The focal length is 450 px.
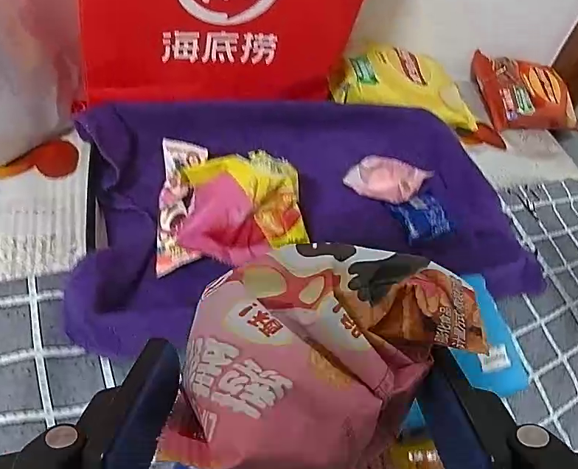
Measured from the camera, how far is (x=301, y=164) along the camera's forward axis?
0.399m

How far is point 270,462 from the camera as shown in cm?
9.1

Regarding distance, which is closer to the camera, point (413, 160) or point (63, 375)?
point (63, 375)

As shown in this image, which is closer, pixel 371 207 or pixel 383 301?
pixel 383 301

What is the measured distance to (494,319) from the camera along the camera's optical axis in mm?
269

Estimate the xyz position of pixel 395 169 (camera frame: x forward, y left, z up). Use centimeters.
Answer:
(38.4, -9.2, 5.6)

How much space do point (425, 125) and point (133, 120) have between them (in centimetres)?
28.4

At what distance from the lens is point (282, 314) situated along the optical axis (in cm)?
10.3

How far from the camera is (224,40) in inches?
13.44

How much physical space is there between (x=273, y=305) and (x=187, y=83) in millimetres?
309

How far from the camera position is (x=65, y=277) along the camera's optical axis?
279 mm

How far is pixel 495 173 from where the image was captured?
18.44 inches

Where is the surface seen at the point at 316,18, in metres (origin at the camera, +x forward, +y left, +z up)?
(0.343, -0.022, 0.178)

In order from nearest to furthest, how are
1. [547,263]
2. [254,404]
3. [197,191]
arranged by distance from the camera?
1. [254,404]
2. [197,191]
3. [547,263]

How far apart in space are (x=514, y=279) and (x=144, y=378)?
334 millimetres

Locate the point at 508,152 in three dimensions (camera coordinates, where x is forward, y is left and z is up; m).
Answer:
(0.511, -0.272, 0.102)

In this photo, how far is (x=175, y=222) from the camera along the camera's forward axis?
30.6 centimetres

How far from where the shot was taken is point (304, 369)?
0.096 m

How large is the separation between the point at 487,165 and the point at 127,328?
413 mm

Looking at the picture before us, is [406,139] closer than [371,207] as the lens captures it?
No

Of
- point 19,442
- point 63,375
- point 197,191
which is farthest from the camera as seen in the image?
point 197,191

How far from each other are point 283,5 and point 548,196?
13.94 inches

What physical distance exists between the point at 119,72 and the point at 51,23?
11.0cm
